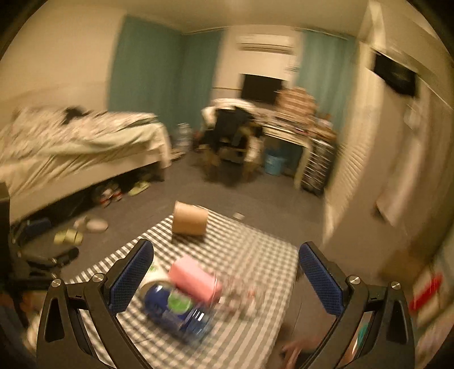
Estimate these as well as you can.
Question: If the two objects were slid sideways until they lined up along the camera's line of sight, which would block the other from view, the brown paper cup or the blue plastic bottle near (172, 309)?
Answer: The blue plastic bottle.

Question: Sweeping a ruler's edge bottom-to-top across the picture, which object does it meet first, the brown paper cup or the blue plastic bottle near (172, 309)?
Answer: The blue plastic bottle.

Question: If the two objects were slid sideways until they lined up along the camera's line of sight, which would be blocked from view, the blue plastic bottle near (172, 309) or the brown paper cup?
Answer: The brown paper cup.

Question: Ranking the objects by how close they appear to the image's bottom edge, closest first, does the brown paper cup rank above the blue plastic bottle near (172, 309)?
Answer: No.

